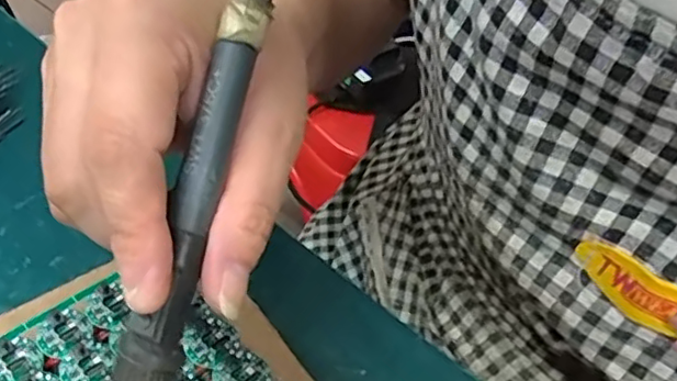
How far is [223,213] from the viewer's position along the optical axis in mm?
184

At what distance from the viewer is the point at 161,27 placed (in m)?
0.17

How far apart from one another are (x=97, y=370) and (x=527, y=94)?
0.563 feet

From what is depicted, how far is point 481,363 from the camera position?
0.32 metres

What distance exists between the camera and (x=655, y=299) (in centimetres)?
22.7

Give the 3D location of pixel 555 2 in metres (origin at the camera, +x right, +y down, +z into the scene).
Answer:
(0.054, -0.049, 0.199)

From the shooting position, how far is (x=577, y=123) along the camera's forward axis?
21.9 cm

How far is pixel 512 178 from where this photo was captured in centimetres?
24.5

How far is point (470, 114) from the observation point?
0.25 m

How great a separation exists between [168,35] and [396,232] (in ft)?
0.78

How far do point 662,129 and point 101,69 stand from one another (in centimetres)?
14.9

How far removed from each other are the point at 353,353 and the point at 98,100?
0.485 feet

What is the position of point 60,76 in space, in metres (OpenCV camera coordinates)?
(-0.080, -0.033, 0.180)

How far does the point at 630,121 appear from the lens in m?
0.21

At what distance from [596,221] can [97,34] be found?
0.543ft

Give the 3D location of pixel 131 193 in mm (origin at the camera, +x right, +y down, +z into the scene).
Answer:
(-54, 1, 163)

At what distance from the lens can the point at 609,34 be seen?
0.621 feet
